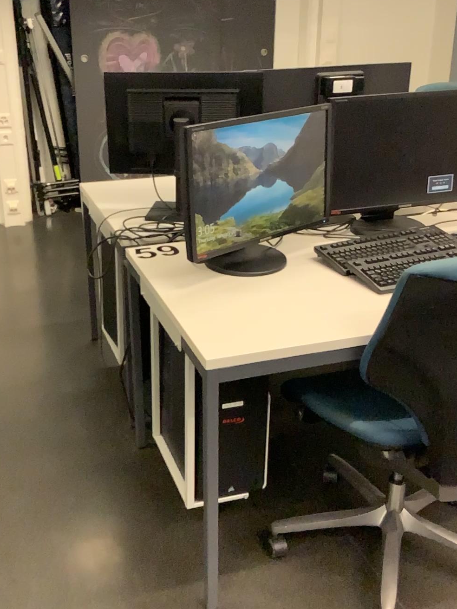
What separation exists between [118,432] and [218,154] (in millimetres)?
1159

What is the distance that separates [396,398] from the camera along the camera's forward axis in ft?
5.92

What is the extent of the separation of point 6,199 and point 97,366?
2.21m

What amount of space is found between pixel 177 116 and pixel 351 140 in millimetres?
621

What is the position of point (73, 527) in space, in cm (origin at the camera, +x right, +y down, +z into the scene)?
(-46, 66, 221)

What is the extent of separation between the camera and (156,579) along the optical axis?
6.65 ft

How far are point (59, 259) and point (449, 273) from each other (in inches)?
120

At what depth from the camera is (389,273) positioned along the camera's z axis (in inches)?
84.5

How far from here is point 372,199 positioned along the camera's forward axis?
2.40m

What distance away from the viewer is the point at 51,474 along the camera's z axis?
244cm

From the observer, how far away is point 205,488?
1.89 m

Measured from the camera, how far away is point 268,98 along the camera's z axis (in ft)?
8.48

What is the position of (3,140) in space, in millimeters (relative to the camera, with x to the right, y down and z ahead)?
(-1456, -1060, 4708)

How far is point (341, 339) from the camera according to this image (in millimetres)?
1783

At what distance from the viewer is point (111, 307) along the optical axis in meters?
2.92

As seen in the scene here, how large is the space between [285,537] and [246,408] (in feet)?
1.28

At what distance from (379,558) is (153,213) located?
1.32 meters

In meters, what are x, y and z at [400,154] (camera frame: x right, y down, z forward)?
(0.55, -0.48, 2.37)
